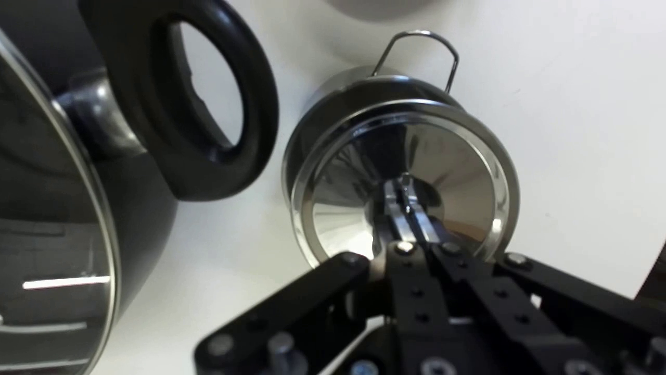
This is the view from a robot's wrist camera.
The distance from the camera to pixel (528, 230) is 0.275 m.
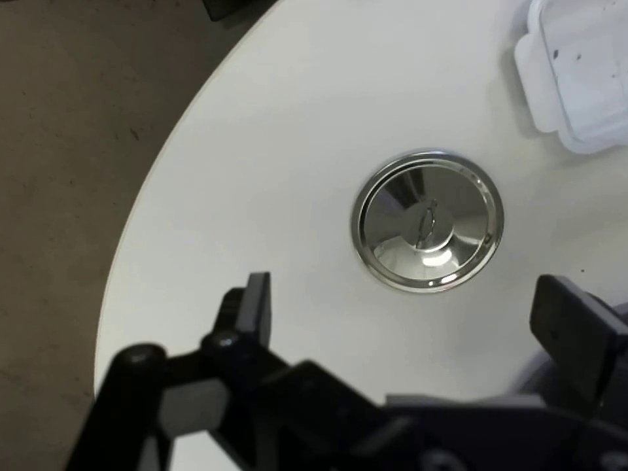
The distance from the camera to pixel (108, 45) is 1.087 m.
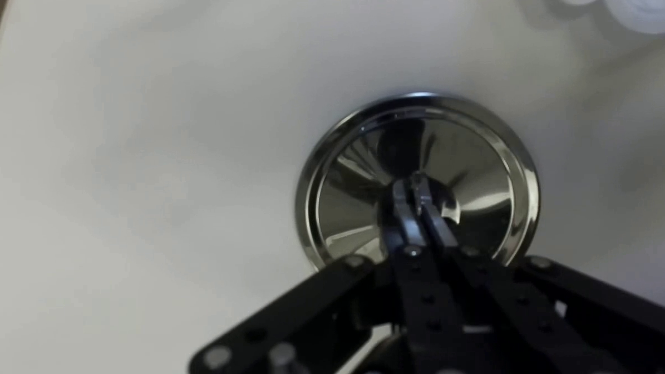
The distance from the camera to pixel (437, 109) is 0.155 m.
